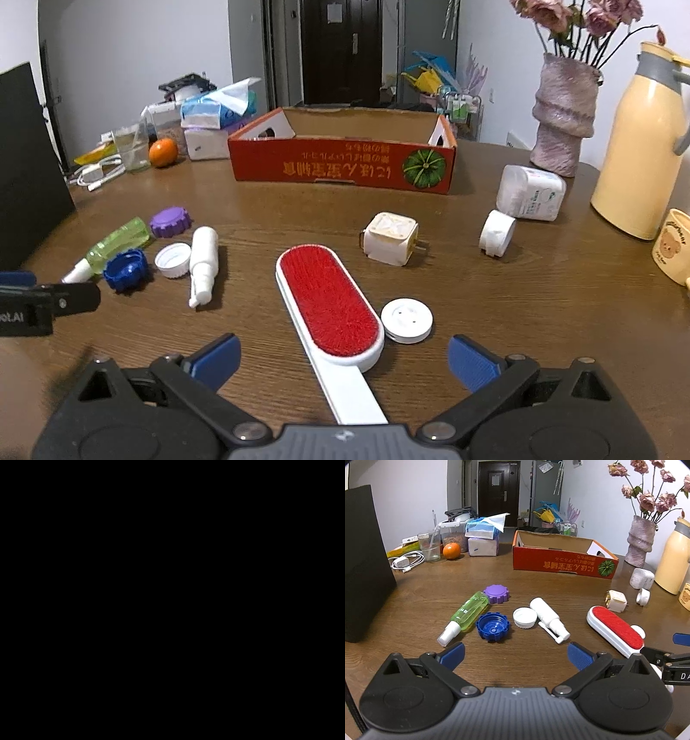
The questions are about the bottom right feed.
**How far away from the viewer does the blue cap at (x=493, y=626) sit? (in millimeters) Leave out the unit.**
271

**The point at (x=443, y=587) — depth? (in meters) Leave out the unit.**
0.382

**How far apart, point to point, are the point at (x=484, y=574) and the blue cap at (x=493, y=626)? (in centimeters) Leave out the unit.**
21.5

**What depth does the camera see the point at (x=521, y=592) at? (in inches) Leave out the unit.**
14.7

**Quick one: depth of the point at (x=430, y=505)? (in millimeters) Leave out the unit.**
2092

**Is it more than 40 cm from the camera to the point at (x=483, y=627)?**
nope

